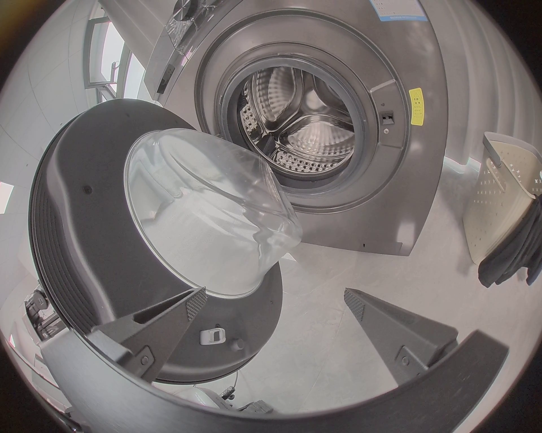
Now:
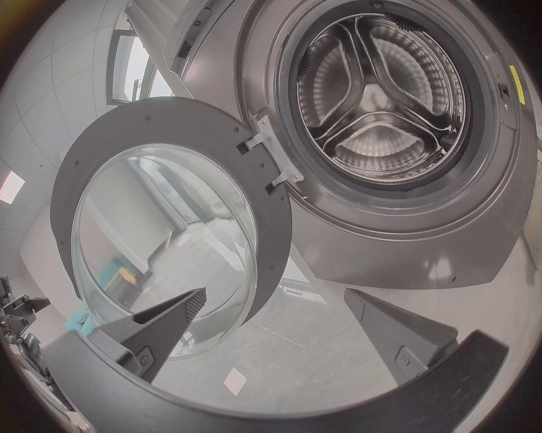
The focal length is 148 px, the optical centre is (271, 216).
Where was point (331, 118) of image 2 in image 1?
[282, 115]
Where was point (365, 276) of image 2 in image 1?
[303, 235]
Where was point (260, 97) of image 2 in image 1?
[215, 127]
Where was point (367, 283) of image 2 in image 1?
[306, 240]
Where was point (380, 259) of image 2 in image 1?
[305, 223]
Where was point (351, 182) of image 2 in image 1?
[280, 174]
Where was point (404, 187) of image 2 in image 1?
[312, 179]
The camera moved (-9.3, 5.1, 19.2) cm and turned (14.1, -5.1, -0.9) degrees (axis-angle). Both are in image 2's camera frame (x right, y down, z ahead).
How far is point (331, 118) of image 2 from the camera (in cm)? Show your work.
In image 1: (282, 115)
Lens distortion: too large to triangulate
Estimated depth ≈ 40.1 cm
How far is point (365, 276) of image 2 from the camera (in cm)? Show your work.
In image 1: (303, 235)
Lens distortion: too large to triangulate
Estimated depth ≈ 36.7 cm
